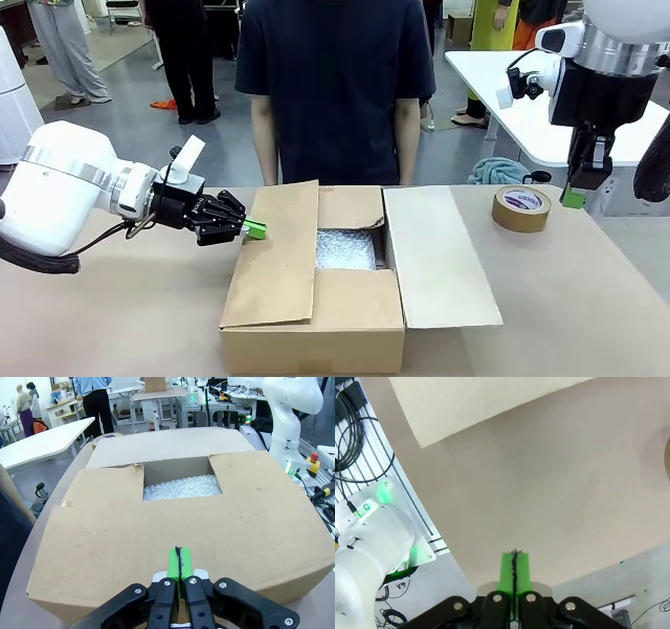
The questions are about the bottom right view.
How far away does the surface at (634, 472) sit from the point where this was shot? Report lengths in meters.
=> 0.380 meters.
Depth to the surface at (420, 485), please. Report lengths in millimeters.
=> 399 millimeters.
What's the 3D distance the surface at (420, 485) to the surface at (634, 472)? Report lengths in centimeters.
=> 34.8 centimeters.
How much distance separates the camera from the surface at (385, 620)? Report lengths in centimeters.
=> 173.1 centimeters.
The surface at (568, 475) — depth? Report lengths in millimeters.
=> 386 millimeters.
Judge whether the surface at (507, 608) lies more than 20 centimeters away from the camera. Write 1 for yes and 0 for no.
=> 0
